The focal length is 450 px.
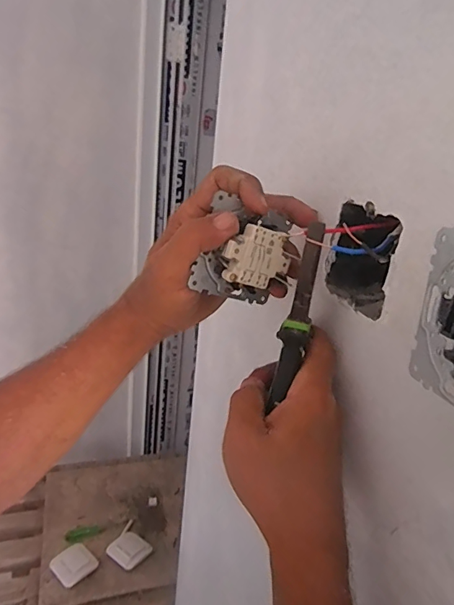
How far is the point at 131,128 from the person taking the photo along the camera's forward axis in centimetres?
114.1

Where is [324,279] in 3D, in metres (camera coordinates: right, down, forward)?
(0.072, -0.017, 0.334)

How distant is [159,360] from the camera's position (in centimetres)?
139.4

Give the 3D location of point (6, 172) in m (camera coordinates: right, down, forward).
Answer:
(-0.549, -0.325, 1.124)

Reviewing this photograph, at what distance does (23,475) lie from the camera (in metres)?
0.34

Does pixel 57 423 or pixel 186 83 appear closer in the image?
pixel 57 423

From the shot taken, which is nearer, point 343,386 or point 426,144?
point 426,144

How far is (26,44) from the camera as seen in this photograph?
1054 millimetres

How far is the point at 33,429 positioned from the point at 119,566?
84.5cm

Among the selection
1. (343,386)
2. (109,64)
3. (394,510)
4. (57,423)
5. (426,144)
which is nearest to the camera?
(426,144)

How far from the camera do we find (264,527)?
25.8cm

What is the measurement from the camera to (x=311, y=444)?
0.864 feet

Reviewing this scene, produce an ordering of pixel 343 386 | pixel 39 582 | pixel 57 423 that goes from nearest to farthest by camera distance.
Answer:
pixel 343 386 < pixel 57 423 < pixel 39 582

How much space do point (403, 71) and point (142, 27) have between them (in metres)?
1.02

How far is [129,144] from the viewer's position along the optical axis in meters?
1.15

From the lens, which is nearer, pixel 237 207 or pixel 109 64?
pixel 237 207

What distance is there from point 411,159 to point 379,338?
10.4 centimetres

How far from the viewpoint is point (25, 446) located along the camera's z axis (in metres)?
0.34

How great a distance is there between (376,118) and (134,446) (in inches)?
54.76

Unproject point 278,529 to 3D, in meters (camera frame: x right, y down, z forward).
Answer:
(0.029, 0.129, 0.257)

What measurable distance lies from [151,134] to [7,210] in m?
0.42

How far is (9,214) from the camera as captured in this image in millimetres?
1167

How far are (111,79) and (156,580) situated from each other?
1164mm
